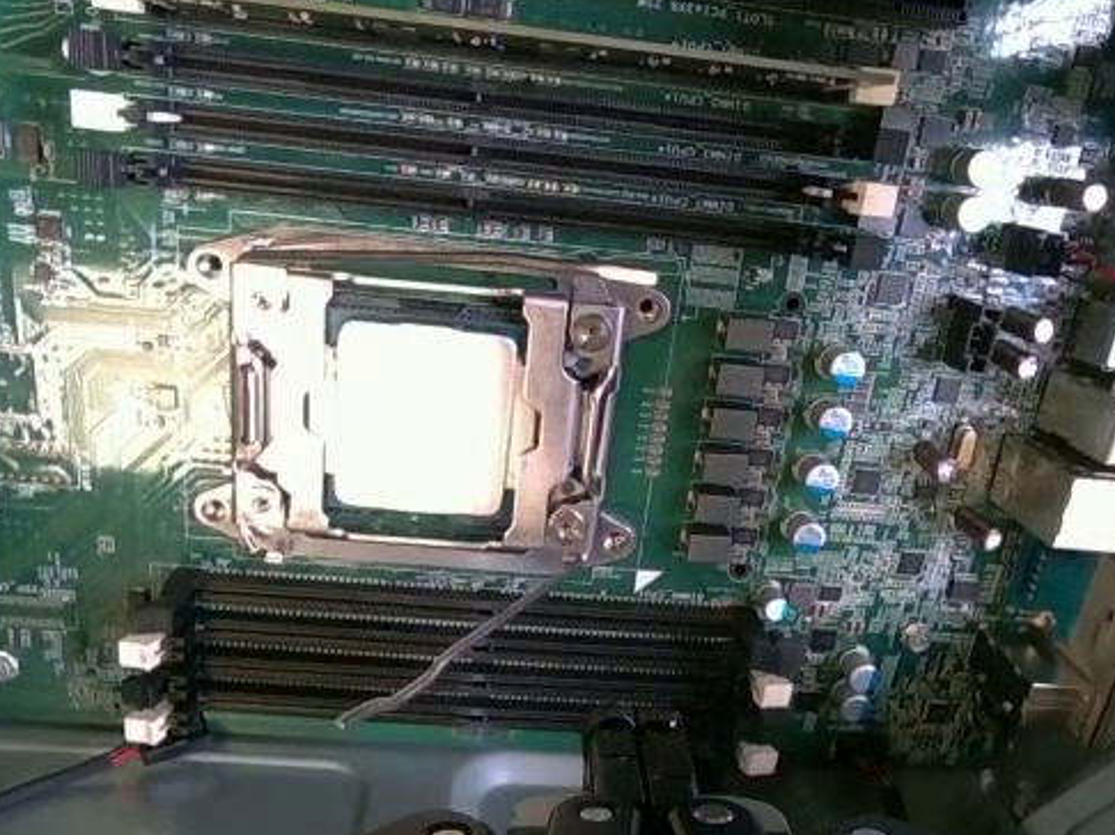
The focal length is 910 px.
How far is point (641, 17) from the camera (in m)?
0.178
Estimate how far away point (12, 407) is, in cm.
19.7
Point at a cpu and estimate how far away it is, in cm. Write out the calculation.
Position in the image: (420, 420)
Endpoints: (318, 407), (512, 430)
Size in the image = √((512 - 318)² + (430 - 407)²) = 195 px
Physical size ≈ 4.2 cm
Distance = focal length · physical size / size in the image = 910 · 4.2 / 195 = 19.6 cm
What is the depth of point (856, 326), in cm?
20.3
